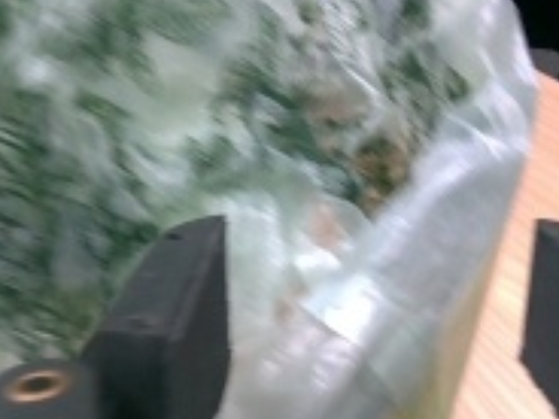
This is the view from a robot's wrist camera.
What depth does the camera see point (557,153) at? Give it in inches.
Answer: Approx. 23.7 inches.
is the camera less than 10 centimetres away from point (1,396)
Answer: Yes.
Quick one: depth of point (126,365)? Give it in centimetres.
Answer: Approx. 6.8 centimetres.
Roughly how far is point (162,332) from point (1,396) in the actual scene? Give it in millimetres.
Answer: Approx. 16 millimetres.
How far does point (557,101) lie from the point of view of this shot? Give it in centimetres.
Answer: Approx. 68.0 centimetres.
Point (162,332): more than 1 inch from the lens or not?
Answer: Yes.
